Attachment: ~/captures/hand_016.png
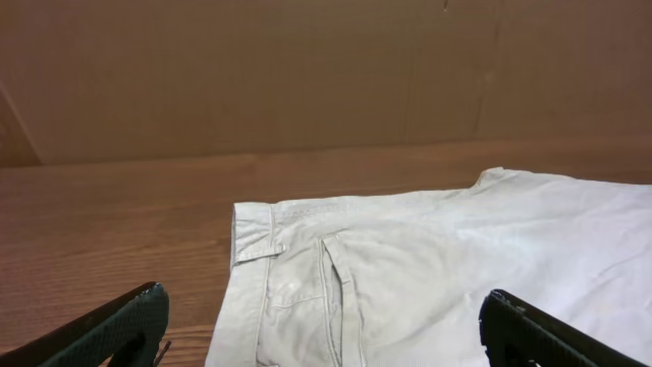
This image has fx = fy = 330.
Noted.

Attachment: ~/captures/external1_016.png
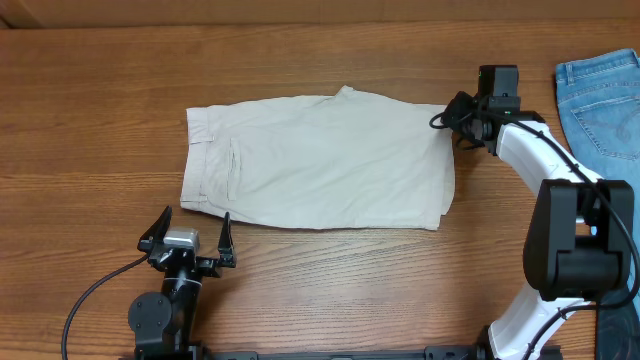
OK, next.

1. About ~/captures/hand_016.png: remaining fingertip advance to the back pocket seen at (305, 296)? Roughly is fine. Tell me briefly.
About 147 mm along the axis.
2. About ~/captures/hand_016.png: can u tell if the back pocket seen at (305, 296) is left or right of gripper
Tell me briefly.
Left, as far as I can tell.
